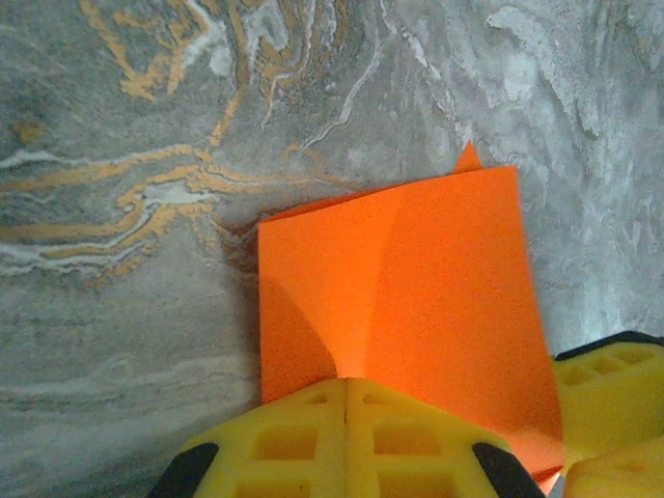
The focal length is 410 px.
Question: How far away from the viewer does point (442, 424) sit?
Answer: Approximately 0.069 metres

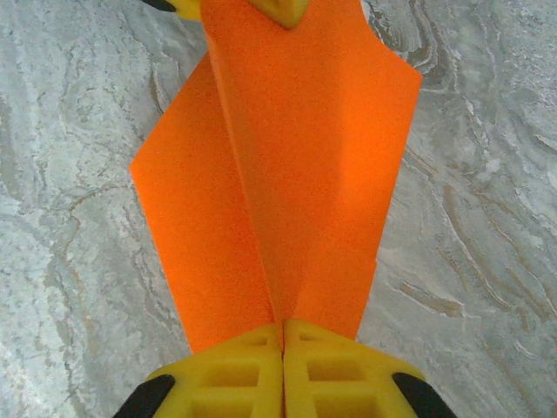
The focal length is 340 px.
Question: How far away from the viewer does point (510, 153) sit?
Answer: Approximately 0.154 metres

